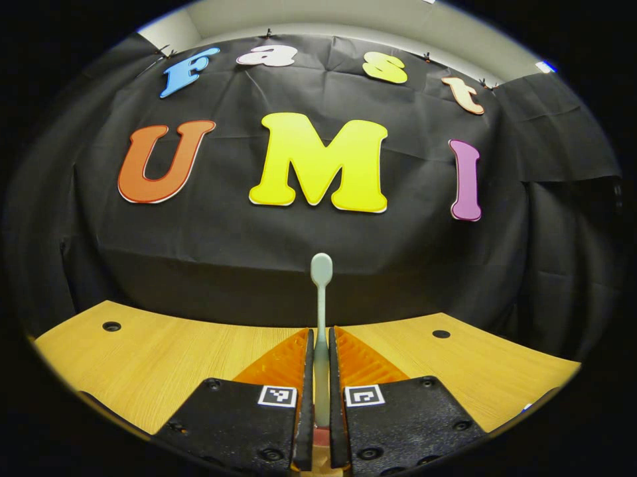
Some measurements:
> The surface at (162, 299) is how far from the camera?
Looks like 420 millimeters.
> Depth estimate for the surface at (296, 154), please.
487 millimeters.
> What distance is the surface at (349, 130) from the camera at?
The depth is 502 millimeters.
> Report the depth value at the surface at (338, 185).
It's about 498 millimeters away.
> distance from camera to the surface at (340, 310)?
507 millimeters or so.
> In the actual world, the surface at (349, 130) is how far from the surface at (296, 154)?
Estimated: 166 millimeters.
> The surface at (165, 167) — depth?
It's 427 millimeters away.
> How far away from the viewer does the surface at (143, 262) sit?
About 398 millimeters.
